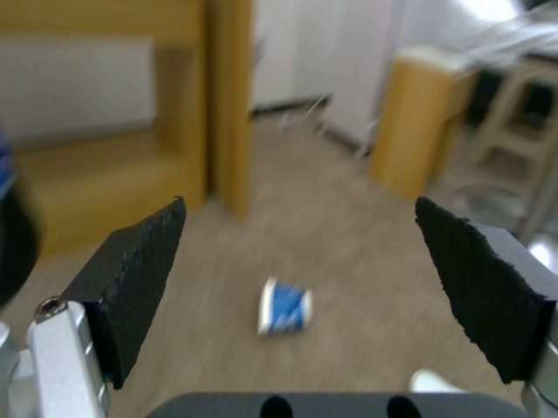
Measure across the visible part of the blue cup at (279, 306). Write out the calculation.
Real span ≈ 12.4 cm
Edge pixels: (258, 306), (311, 308)
Apparent span = √((311 − 258)² + (308 − 306)²) = 53 px
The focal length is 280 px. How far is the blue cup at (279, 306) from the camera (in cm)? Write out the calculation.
Depth = focal length × real span / apparent span = 280 × 12.4 / 53 = 65.5 cm
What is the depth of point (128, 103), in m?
1.184
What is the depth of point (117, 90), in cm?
114.2
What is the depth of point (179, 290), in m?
0.708
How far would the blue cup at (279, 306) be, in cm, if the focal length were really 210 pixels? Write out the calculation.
Depth = focal length × real span / apparent span = 210 × 12.4 / 53 = 49.1 cm
